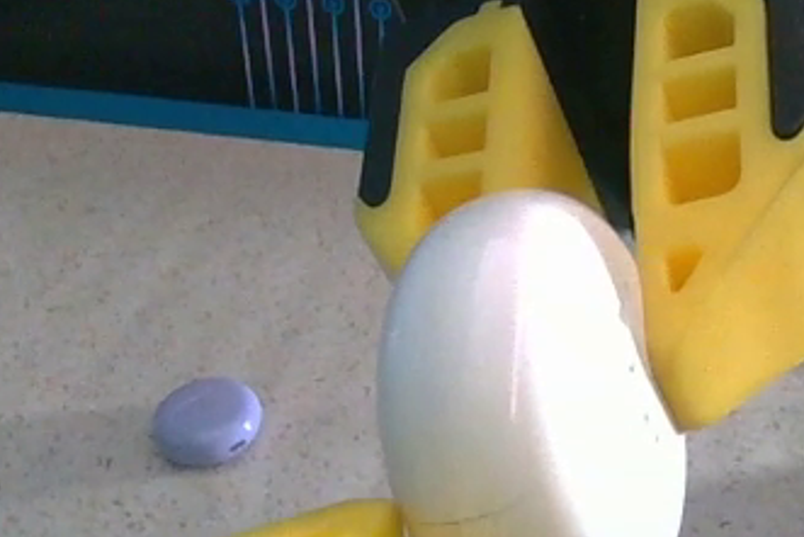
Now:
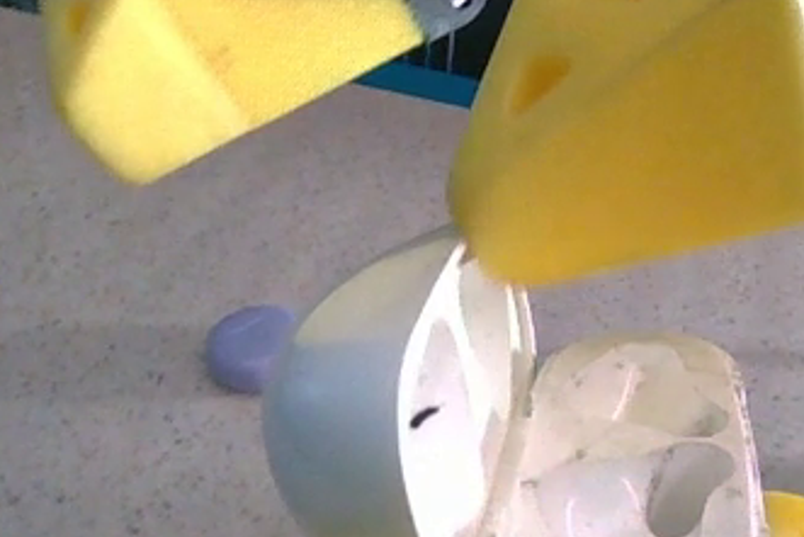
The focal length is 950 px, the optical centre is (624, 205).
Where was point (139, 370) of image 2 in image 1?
[87, 457]
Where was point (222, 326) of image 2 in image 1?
[169, 403]
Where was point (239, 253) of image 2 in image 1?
[182, 327]
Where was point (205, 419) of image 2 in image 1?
[157, 499]
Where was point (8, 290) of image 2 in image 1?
out of view
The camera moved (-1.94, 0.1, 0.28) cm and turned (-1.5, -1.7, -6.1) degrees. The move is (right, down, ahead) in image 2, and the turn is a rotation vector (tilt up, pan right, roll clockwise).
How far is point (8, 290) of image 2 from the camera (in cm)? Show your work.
In image 1: out of view, so can't triangulate
Depth by eye ≈ 48.9 cm
